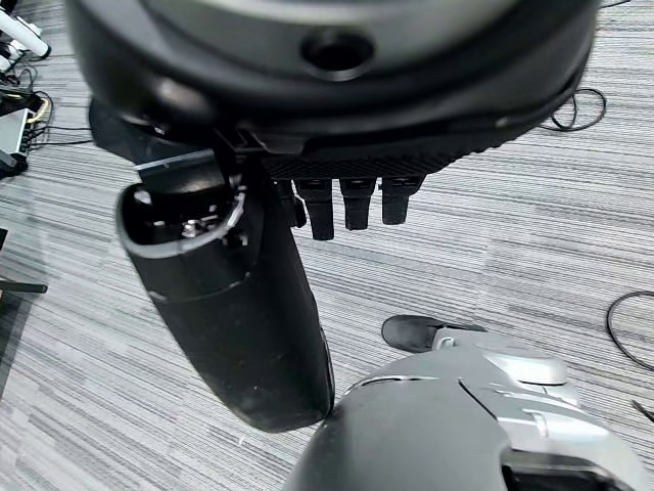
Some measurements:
Looking at the surface at <100, 215> and the surface at <647, 102>, what sits nearer the lens is the surface at <647, 102>.
Measured from the camera, the surface at <135, 261> is 0.059 m away.
Of the surface at <438, 287> and the surface at <96, 421>, the one with the larger depth is the surface at <96, 421>.
Between the surface at <126, 321> and the surface at <406, 321>, the greater distance from the camera belongs to the surface at <126, 321>.
The direct distance between the surface at <135, 261> and the surface at <406, 321> works out to 0.571 m.
